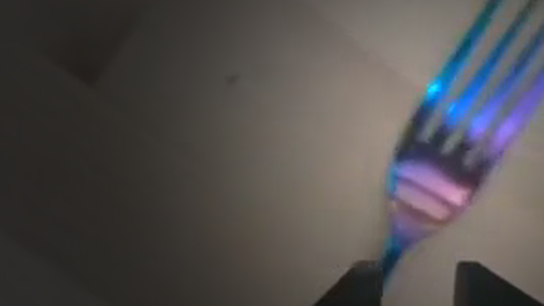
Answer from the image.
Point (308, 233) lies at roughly 14.5 cm from the camera.
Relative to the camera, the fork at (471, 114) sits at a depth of 13.4 cm.
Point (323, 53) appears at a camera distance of 14.0 cm.
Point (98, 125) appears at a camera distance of 15.4 cm.
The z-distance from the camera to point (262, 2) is 14.2 cm.
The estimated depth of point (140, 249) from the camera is 15.5 cm.
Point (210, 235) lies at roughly 15.1 cm from the camera.
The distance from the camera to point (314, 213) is 14.4 cm.
